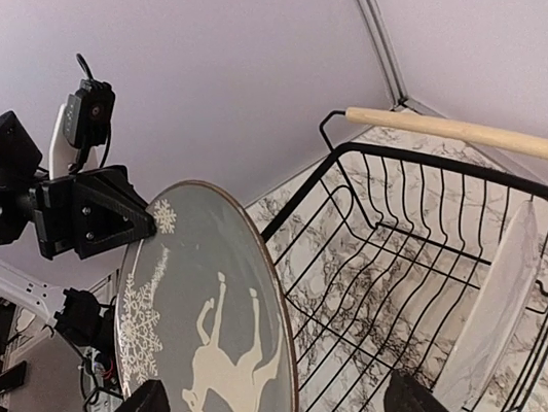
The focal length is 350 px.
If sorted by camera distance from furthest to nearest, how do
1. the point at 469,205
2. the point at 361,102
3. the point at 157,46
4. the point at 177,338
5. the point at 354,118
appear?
the point at 361,102 → the point at 157,46 → the point at 469,205 → the point at 354,118 → the point at 177,338

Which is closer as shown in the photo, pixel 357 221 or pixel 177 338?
pixel 177 338

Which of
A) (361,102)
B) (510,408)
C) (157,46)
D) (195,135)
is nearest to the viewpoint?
(510,408)

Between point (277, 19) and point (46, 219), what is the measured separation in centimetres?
53.3

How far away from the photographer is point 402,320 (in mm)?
410

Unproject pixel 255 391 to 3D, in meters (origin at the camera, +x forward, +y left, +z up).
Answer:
(0.147, 0.008, -0.085)

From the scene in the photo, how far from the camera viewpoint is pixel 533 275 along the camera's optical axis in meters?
0.215

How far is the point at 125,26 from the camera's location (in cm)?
51.3

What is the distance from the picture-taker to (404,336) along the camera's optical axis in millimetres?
395

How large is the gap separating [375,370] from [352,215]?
0.259m

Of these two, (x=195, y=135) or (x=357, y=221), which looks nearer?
(x=357, y=221)

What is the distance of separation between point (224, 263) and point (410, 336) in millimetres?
309

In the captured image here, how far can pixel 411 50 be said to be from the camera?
607 mm

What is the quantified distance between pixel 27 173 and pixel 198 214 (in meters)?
0.212

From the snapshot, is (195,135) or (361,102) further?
(361,102)

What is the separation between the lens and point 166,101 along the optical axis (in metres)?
0.613

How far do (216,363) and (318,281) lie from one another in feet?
1.152

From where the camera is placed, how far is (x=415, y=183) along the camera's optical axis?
54.7 centimetres

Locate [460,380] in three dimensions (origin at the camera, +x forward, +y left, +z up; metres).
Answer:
(0.196, -0.126, -0.116)

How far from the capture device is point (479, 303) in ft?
0.614

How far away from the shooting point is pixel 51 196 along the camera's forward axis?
24.0 centimetres

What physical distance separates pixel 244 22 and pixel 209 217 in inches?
20.14

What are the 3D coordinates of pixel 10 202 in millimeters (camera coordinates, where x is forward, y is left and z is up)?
(308, 283, 6)
